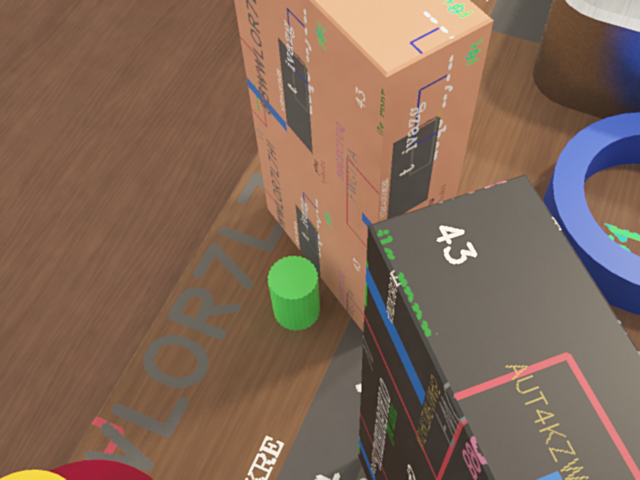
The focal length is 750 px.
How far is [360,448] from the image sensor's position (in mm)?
297

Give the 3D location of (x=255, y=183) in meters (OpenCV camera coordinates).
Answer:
(-0.034, -0.030, 0.392)

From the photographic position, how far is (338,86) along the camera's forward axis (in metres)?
0.228

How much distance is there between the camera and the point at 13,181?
1.299 meters

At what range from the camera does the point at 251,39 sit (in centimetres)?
27.4

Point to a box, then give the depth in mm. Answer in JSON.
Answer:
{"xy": [359, 117], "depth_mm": 226}

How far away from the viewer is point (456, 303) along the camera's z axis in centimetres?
15.1

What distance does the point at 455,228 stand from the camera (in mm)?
160

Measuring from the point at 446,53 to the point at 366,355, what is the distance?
88 mm

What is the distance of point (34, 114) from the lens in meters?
1.380

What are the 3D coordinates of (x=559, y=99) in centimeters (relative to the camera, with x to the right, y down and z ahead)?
(13.2, -7.7, 41.1)

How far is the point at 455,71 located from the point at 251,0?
8.0cm

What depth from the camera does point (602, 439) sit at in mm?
136

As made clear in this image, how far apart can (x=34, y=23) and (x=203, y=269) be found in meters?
1.336

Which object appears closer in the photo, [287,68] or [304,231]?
[287,68]

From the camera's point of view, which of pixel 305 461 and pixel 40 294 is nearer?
pixel 305 461

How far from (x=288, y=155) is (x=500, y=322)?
173mm

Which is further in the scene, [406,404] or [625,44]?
[625,44]
